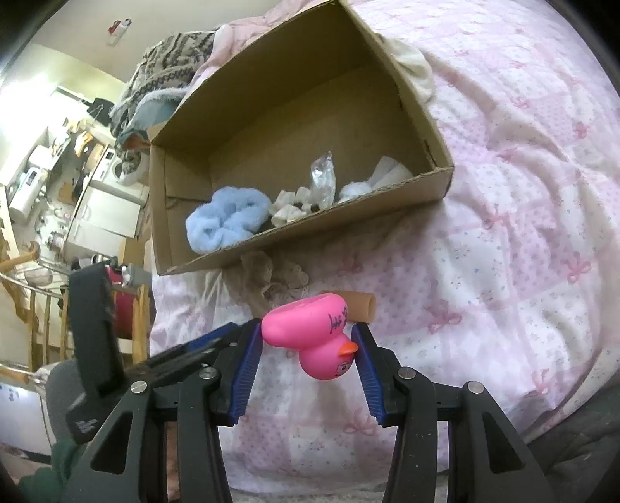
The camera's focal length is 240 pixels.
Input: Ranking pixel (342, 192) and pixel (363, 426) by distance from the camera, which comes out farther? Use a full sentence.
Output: In this photo, of pixel (342, 192) and pixel (363, 426), the more distant one is pixel (342, 192).
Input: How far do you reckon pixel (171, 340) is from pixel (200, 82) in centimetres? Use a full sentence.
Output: As the crow flies, pixel (171, 340) to pixel (200, 82) is 75.9 centimeters.
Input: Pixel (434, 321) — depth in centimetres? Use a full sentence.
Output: The photo places pixel (434, 321) at a depth of 14.7 centimeters.
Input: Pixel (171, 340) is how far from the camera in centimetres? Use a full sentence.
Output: The photo places pixel (171, 340) at a depth of 32.7 centimeters.
